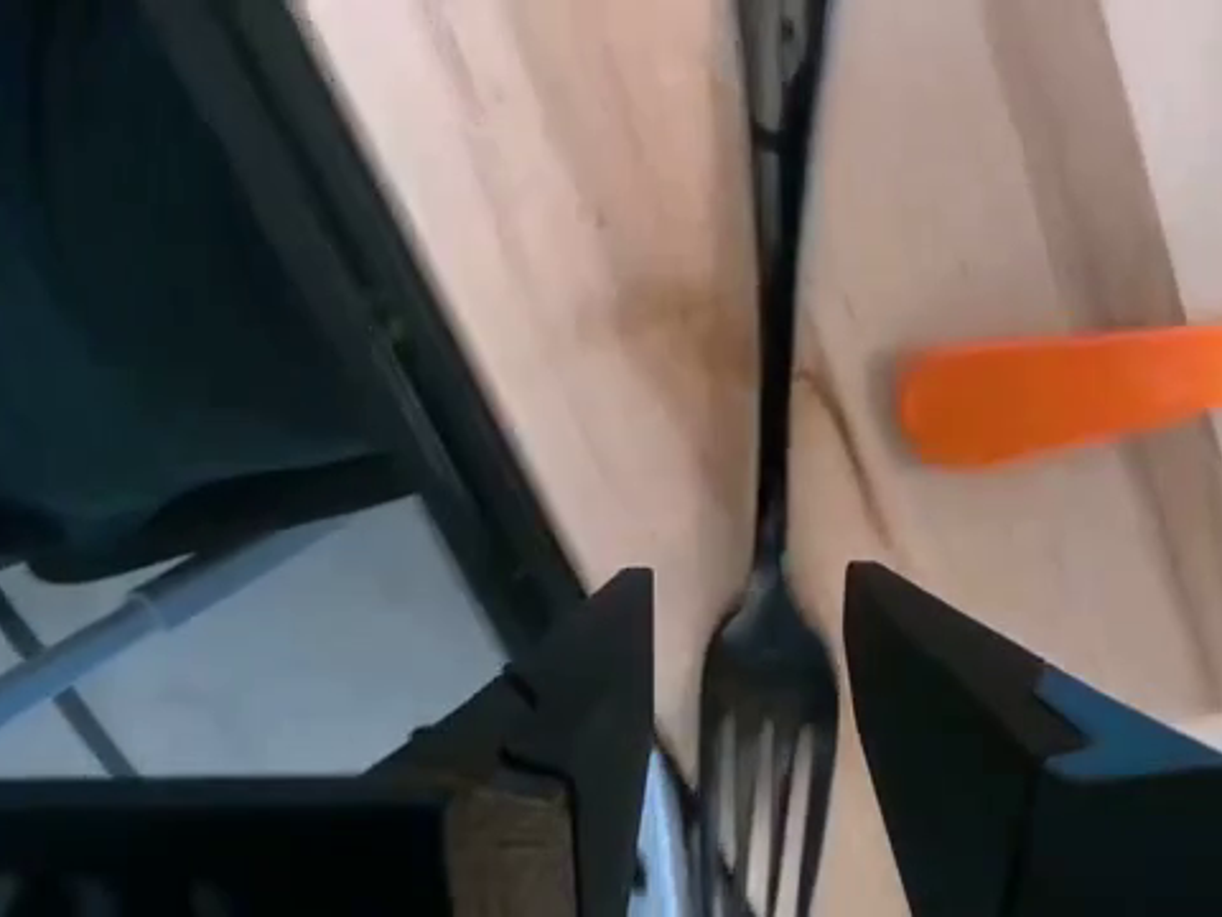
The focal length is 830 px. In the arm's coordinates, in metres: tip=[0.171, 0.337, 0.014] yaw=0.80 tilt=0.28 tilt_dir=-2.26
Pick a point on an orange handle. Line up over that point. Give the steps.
Orange handle: at (1004, 398)
Where the gripper would land: (777, 532)
Gap right in the picture ≈ 0.029 m
Gap up in the picture ≈ 0.024 m
Picture right, in the arm's axes = (cos(yaw), sin(yaw)) = (cos(0.80), sin(0.80)) = (0.697, 0.717)
Picture up, in the arm's axes = (-sin(yaw), cos(yaw)) = (-0.717, 0.697)
Move = gap right * picture right + gap up * picture up = 0.029 * (0.697, 0.717) + 0.024 * (-0.717, 0.697) = (0.003, 0.038) m
New position = tip + move = (0.171, 0.337) + (0.003, 0.038) = (0.174, 0.375) m
Length of the move = sqrt(0.003^2 + 0.038^2) = 0.038 m
Lined up before moving (within 0.02 m)? 0.038 >= 0.02, so no
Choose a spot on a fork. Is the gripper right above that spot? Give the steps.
Fork: at (767, 663)
Where the gripper would land: (777, 532)
Gap right in the picture ≈ 0.000 m
Gap up in the picture ≈ -0.024 m
Picture right, in the arm's axes = (cos(yaw), sin(yaw)) = (cos(0.80), sin(0.80)) = (0.697, 0.717)
Picture up, in the arm's axes = (-sin(yaw), cos(yaw)) = (-0.717, 0.697)
Move = gap right * picture right + gap up * picture up = 0.000 * (0.697, 0.717) + (-0.024) * (-0.717, 0.697) = (0.017, -0.017) m
New position = tip + move = (0.171, 0.337) + (0.017, -0.017) = (0.188, 0.320) m
Length of the move = sqrt(0.017^2 + (-0.017)^2) = 0.024 m
Lined up (within 0.02 m)? 0.024 >= 0.02, so no
